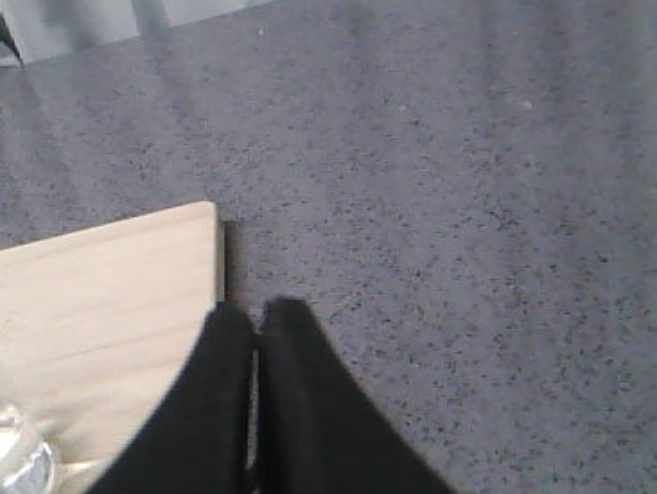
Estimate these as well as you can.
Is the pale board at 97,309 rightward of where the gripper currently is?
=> no
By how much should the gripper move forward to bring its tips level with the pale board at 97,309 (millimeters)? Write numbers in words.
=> two hundred forty-eight millimetres
